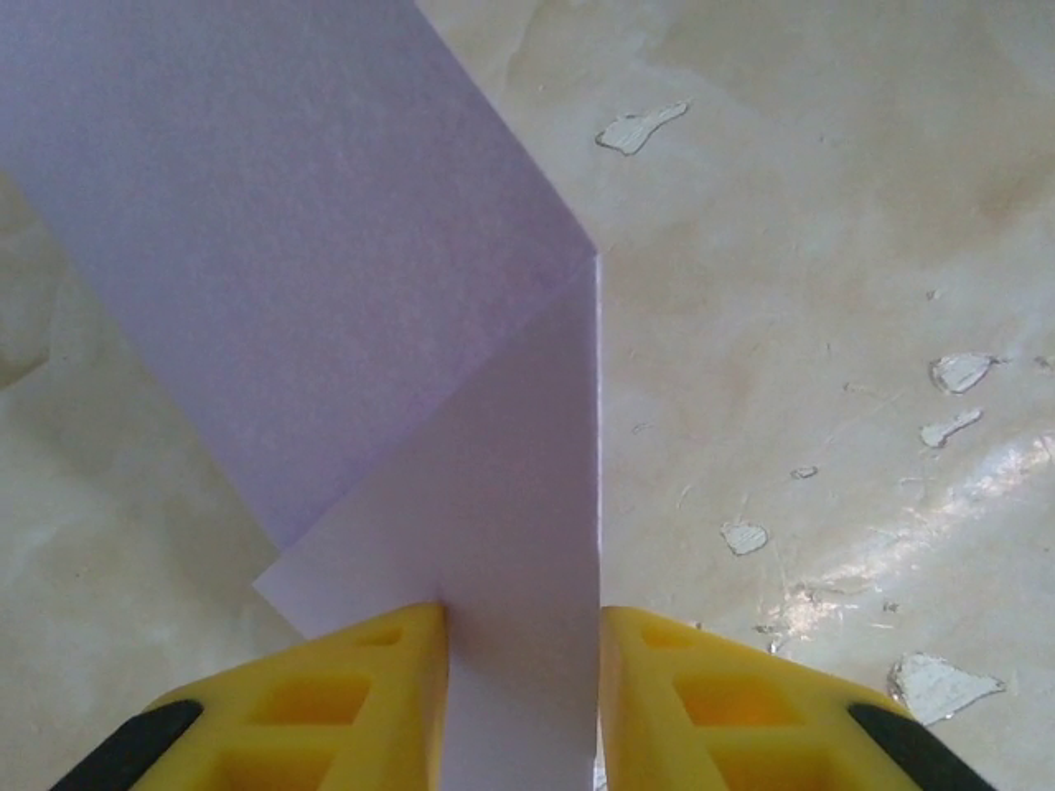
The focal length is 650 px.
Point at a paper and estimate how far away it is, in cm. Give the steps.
Position in the image: (320, 238)
Opposite edges: (209, 449), (575, 223)
Apparent size = √((575 - 209)² + (449 - 223)²) = 430 px
Physical size ≈ 9.0 cm
Depth = focal length × physical size / apparent size = 650 × 9.0 / 430 = 13.6 cm
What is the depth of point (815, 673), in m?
0.071
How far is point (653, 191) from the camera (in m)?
0.120
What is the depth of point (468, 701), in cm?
10.7
